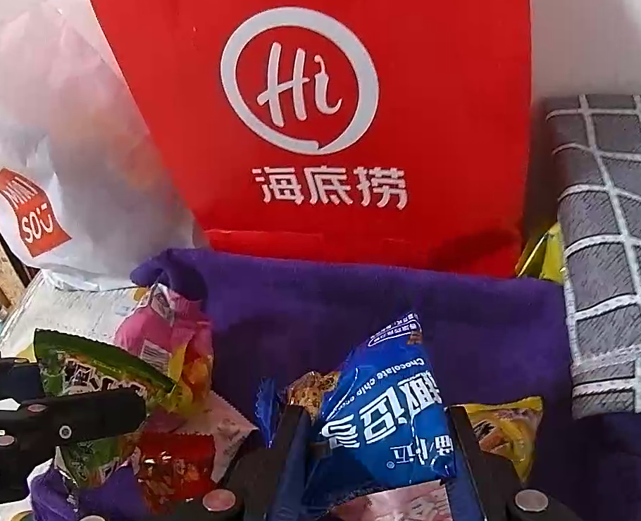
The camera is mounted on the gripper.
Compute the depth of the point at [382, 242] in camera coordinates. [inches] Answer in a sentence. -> Relative to the camera, the point at [382, 242] sits at a depth of 10.4 in.
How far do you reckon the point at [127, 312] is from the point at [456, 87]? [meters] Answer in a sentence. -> In the real scene, the point at [127, 312] and the point at [456, 87] are separated by 0.310 m, point to point.
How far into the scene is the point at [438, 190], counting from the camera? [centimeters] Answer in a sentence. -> Looking through the camera, the point at [438, 190] is about 22.4 cm away.
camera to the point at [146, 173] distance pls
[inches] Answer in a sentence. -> The point at [146, 173] has a depth from the camera of 12.3 in.
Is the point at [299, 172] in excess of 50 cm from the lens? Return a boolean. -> False
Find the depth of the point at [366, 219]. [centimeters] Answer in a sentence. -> Along the camera's viewing axis, the point at [366, 219] is 25.6 cm out.
